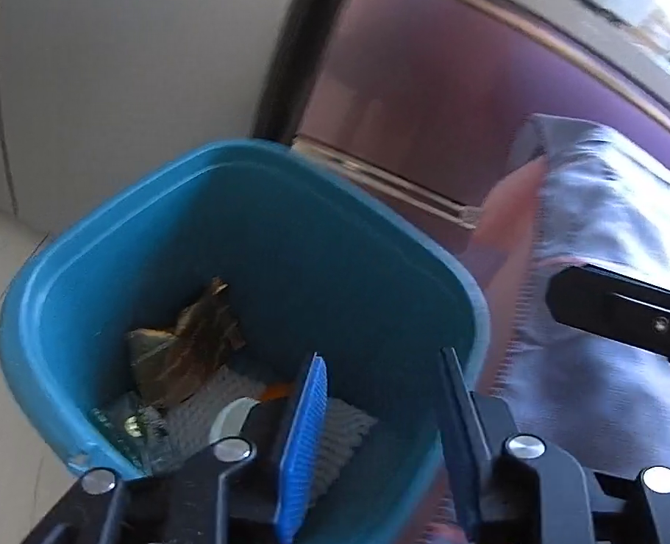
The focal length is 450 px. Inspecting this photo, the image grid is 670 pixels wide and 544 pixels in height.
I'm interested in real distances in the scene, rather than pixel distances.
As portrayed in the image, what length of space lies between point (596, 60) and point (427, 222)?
366 millimetres

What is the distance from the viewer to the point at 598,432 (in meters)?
0.143

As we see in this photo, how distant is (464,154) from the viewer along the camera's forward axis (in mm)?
633

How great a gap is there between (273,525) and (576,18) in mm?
612

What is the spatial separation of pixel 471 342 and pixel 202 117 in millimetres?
503

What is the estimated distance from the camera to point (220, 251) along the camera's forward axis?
0.299 metres

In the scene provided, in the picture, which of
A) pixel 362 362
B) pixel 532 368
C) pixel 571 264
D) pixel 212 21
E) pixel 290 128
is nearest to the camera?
pixel 532 368

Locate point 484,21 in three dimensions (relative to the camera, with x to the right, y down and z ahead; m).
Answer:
(0.184, -0.317, 0.487)

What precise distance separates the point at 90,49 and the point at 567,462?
2.294 feet

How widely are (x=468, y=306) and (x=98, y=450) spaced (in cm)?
18.8

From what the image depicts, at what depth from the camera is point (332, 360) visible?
1.075 ft

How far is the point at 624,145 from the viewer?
355mm

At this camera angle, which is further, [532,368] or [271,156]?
[271,156]

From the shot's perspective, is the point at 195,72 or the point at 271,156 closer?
the point at 271,156

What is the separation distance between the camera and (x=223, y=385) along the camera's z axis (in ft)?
1.155

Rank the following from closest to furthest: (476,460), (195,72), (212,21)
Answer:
(476,460), (212,21), (195,72)

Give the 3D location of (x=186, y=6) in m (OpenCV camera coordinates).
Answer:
(-0.190, -0.318, 0.464)

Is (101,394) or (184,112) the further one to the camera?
(184,112)

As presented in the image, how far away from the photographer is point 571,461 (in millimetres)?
68

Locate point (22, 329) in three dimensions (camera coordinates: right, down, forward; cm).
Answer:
(-12.5, 2.4, 14.8)

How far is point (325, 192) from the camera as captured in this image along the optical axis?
25.9cm

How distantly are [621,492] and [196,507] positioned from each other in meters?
0.076

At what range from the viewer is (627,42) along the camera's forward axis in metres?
0.447
